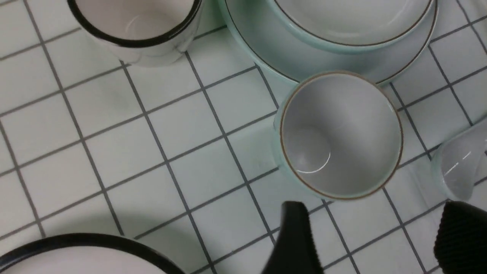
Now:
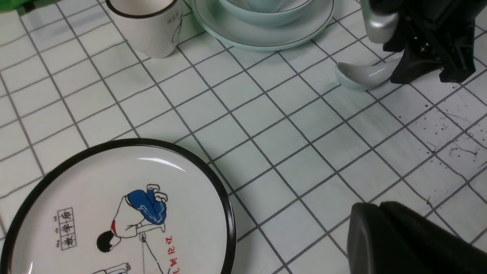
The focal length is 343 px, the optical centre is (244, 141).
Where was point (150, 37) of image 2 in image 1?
[139, 59]
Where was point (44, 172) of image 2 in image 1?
out of view
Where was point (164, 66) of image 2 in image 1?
[161, 80]
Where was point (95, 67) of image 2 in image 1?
[52, 65]
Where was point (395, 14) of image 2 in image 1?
out of view
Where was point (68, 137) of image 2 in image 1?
[6, 190]
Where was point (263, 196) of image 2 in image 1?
out of view
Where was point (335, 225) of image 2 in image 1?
out of view
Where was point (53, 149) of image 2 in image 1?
out of view
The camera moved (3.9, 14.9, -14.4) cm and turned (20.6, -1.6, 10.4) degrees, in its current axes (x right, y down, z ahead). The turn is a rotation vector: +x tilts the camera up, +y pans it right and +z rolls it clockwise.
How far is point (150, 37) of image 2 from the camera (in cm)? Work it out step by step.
In image 1: (139, 59)
Lens distortion: small
Corrected for the turn = (139, 59) rotated by (-20.6, 1.6, -10.4) degrees = (149, 203)
Shift in y = 203 - 37 = 166 px
Pixels from centre = 203 - 141 = 62 px
Depth = (focal length * move down - pixels from centre * move ahead) / shift = (343 * 14.9 - 62 * (-14.4)) / 166 = (5110.7 - (-892.8)) / 166 = 6003.5 / 166 = 36.2 cm
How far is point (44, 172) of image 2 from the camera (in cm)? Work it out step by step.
In image 1: out of view, so can't triangulate
Depth by eye: about 33.7 cm
